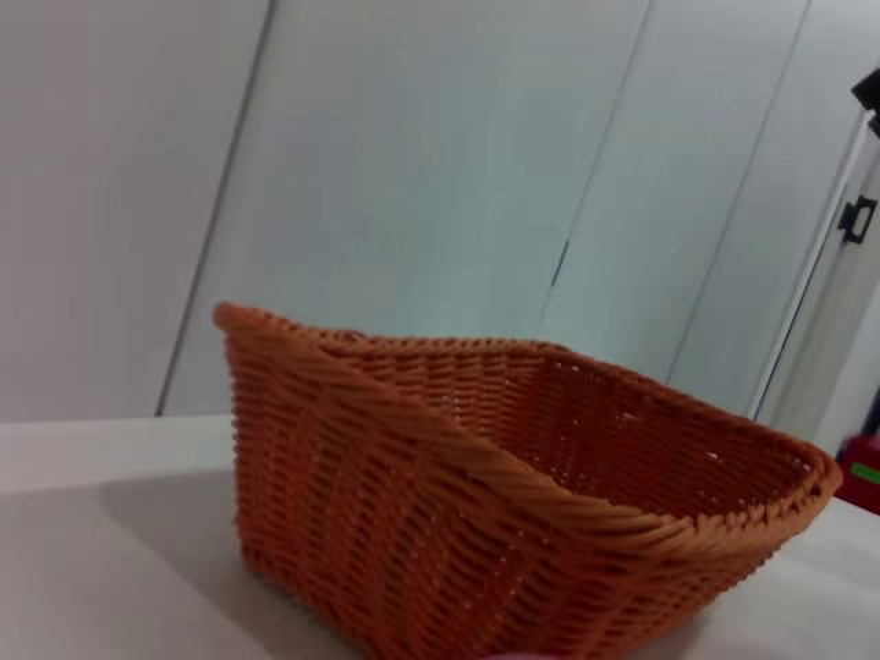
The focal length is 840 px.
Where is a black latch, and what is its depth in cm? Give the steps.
Position in the image: (850, 212)
Edge pixels: (847, 241), (864, 197)
Size in pixels = √((864 − 847)² + (241 − 197)²) = 47 px
Actual size ≈ 12.8 cm
Depth = focal length × actual size / size in pixels = 840 × 12.8 / 47 = 228.8 cm
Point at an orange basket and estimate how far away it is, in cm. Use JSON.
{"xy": [462, 498], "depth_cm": 27.3}
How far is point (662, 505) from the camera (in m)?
0.533
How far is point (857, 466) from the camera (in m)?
3.060
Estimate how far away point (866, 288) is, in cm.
240.2
